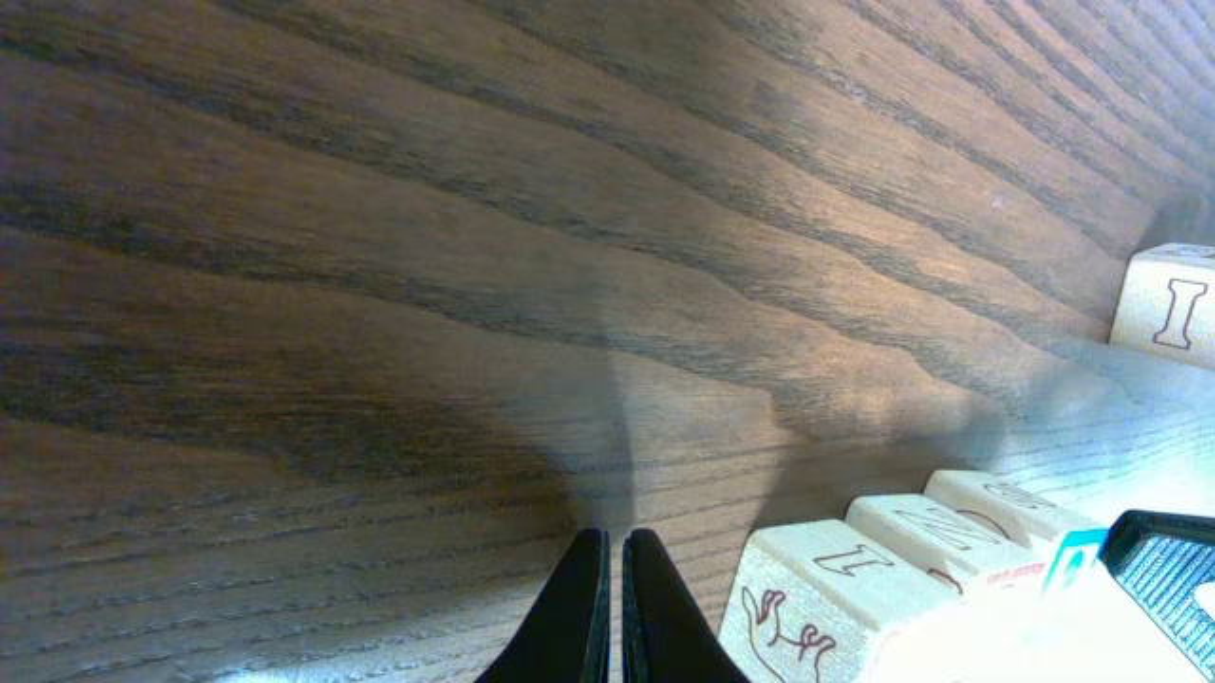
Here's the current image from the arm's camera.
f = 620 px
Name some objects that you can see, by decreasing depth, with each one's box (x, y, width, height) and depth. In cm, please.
1. white letter block: [1111, 243, 104, 125], 17.9 cm
2. black mesh object: [1099, 510, 116, 171], 14.4 cm
3. white letter block: [925, 471, 182, 121], 13.5 cm
4. white letter block: [845, 493, 199, 107], 11.7 cm
5. white letter block: [720, 520, 246, 163], 10.6 cm

